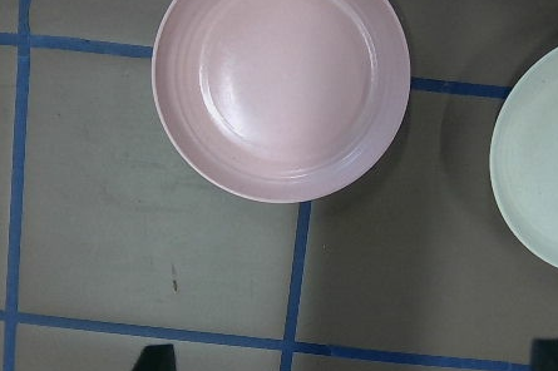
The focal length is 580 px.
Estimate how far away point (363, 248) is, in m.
0.498
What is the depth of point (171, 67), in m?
0.465
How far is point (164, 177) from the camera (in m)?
0.489
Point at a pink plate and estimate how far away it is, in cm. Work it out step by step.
Location: (282, 57)
Edges: (152, 72), (409, 72)
Size in pixels = 409 − 152 = 257 px
True size ≈ 20.3 cm
Distance = focal length × true size / size in pixels = 580 × 20.3 / 257 = 45.8 cm
